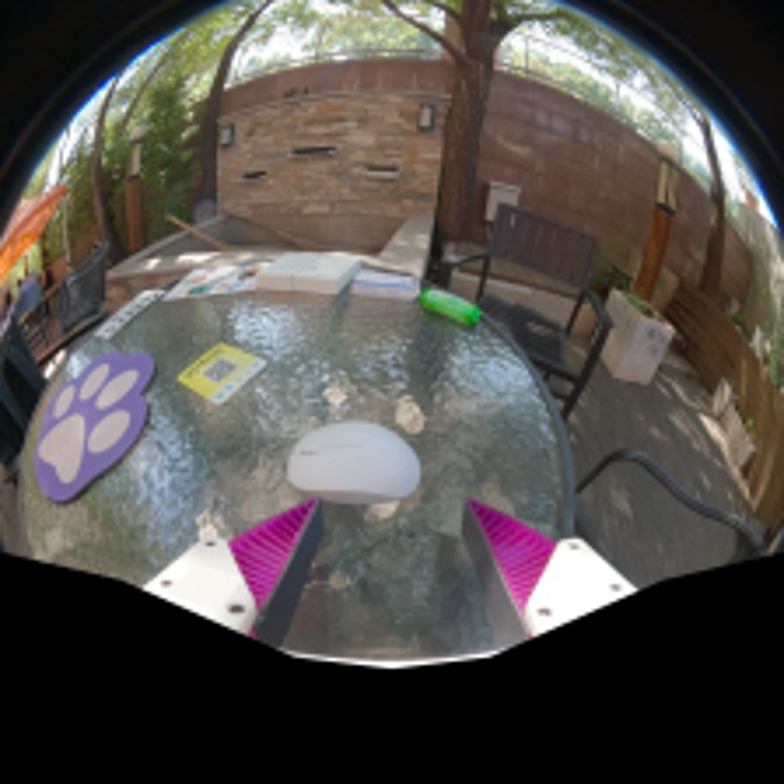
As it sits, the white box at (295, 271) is 3 centimetres tall.
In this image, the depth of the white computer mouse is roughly 20 centimetres.
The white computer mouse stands 4 centimetres high.
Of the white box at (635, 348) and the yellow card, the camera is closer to the yellow card.
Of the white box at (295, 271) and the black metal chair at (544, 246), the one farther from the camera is the black metal chair.
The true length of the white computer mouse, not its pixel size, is 9 centimetres.
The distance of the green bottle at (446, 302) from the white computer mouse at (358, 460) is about 31 centimetres.
